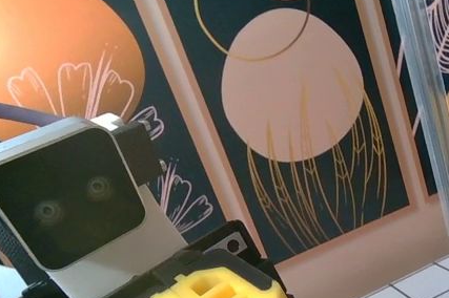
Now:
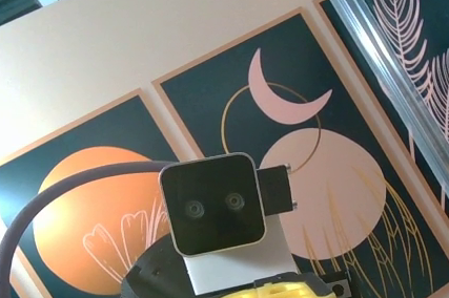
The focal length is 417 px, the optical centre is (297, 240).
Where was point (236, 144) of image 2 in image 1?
[210, 10]
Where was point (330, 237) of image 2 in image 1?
[294, 140]
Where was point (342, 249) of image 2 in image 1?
[304, 154]
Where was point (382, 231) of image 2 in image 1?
[348, 144]
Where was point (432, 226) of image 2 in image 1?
[398, 150]
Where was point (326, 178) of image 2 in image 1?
[303, 73]
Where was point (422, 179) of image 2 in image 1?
[401, 98]
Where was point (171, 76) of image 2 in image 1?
out of view
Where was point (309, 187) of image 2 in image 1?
[283, 79]
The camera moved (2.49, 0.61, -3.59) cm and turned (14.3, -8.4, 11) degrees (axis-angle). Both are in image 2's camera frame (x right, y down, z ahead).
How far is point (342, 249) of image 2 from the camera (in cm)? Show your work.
Same point in image 1: (304, 154)
Lens distortion: small
With the camera's turn undone = (304, 154) rotated by (-14.3, 8.4, -11) degrees = (358, 253)
Parallax in x = 358 - 342 = 16 px
Pixels from centre = 358 - 297 = 61 px
Depth = (focal length * move right - pixels from centre * move ahead) / parallax = (417 * 2.49 - 61 * (-3.59)) / 16 = (1038.33 - (-218.99)) / 16 = 1257.32 / 16 = 78.6 cm
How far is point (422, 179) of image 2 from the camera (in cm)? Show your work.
Same point in image 1: (401, 98)
Lens distortion: small
With the camera's turn undone = (401, 98) rotated by (-14.3, 8.4, -11) degrees = (441, 181)
Parallax in x = 441 - 422 = 19 px
Pixels from centre = 441 - 297 = 144 px
Depth = (focal length * move right - pixels from centre * move ahead) / parallax = (417 * 2.49 - 144 * (-3.59)) / 19 = (1038.33 - (-516.96)) / 19 = 1555.29 / 19 = 81.9 cm
